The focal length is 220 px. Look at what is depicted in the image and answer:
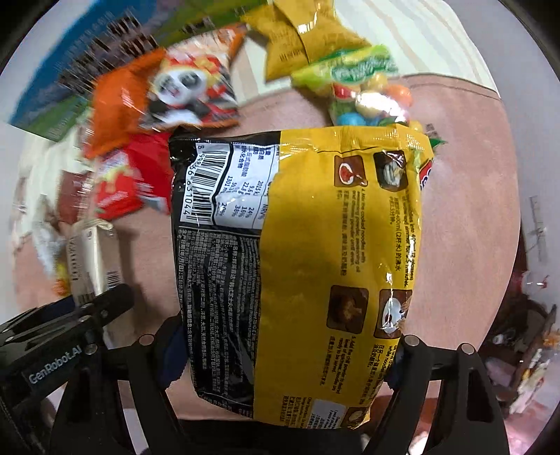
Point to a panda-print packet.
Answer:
(182, 90)

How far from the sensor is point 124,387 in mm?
131

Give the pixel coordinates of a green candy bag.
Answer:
[364, 90]
